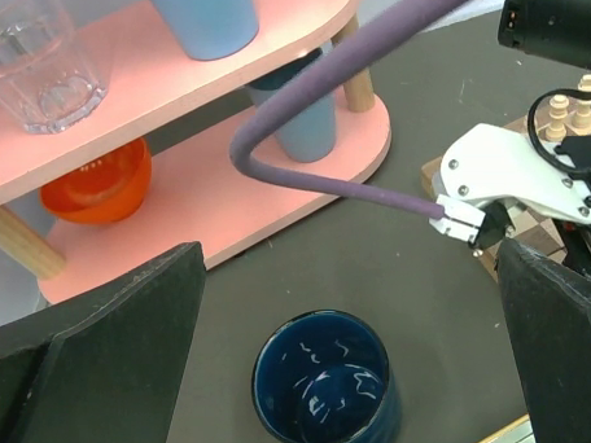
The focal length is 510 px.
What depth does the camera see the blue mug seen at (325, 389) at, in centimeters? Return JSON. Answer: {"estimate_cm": 38.8}
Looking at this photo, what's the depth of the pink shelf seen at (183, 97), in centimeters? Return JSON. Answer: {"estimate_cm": 36.2}
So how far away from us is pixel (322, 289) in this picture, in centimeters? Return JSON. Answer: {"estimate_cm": 45.7}
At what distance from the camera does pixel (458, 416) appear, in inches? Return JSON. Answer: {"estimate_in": 14.2}
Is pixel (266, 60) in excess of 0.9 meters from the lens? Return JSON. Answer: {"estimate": false}
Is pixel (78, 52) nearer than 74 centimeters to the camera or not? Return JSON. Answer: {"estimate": true}
